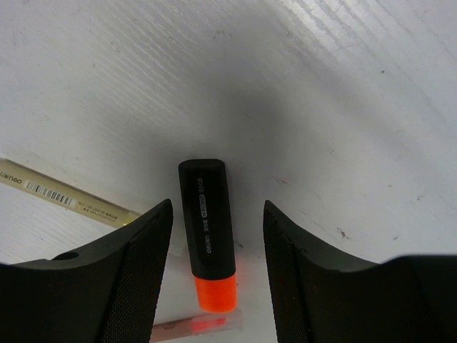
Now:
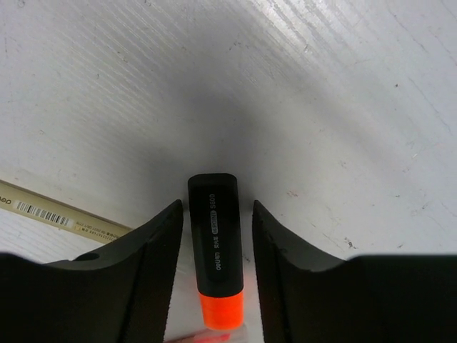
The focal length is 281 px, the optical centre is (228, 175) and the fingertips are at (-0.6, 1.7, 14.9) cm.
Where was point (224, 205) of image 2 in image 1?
[213, 191]
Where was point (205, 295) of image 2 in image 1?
[198, 277]
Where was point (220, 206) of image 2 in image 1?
[208, 190]
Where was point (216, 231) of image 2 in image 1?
[205, 215]
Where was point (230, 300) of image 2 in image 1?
[223, 283]
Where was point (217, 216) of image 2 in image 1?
[205, 200]
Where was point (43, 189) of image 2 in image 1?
[50, 171]
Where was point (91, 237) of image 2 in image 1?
[91, 217]
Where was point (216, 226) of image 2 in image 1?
[205, 210]
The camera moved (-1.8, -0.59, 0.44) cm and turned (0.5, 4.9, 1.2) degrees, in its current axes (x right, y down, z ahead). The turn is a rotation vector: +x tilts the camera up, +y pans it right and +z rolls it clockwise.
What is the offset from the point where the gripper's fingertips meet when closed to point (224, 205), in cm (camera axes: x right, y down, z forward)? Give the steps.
Same point in image 1: (213, 191)
Lens distortion: small
Without the rotation = (213, 191) rotated by (-0.5, -4.9, -1.2) degrees = (189, 194)
Shift in x = 189 − 224 = -35 px
Pixels from centre = 189 − 228 = -39 px
Depth = (focal length × move right − pixels from centre × move ahead) ÷ shift = (281 × (-1.8) − (-39) × 0.44) ÷ (-35) = (-505.8 − (-17.16)) ÷ (-35) = -488.64 ÷ (-35) = 14.0 cm
Right of the camera = (x − centre x) × depth ÷ focal length = (224 − 228) × 14.0 ÷ 281 = -0.2 cm
Down from the camera = (y − centre y) × depth ÷ focal length = (205 − 175) × 14.0 ÷ 281 = 1.5 cm
Offset = (right, down, depth) − fingertips = (-0.2, 1.5, 14.0) − (-0.6, 1.7, 14.9) = (0.4, -0.2, -0.9) cm
Between the fingers? yes
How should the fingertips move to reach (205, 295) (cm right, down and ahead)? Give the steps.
Same point in image 1: (198, 277)
Lens distortion: small
Without the rotation = (198, 277) rotated by (-0.5, -4.9, -1.2) degrees = (175, 282)
Shift in x = 175 − 205 = -30 px
Pixels from centre = 175 − 228 = -53 px
Depth = (focal length × move right − pixels from centre × move ahead) ÷ shift = (281 × (-1.8) − (-53) × 0.44) ÷ (-30) = (-505.8 − (-23.32)) ÷ (-30) = -482.48 ÷ (-30) = 16.1 cm
Right of the camera = (x − centre x) × depth ÷ focal length = (205 − 228) × 16.1 ÷ 281 = -1.3 cm
Down from the camera = (y − centre y) × depth ÷ focal length = (295 − 175) × 16.1 ÷ 281 = 6.9 cm
Offset = (right, down, depth) − fingertips = (-1.3, 6.9, 16.1) − (-0.6, 1.7, 14.9) = (-0.7, 5.2, 1.2) cm
Between the fingers? no
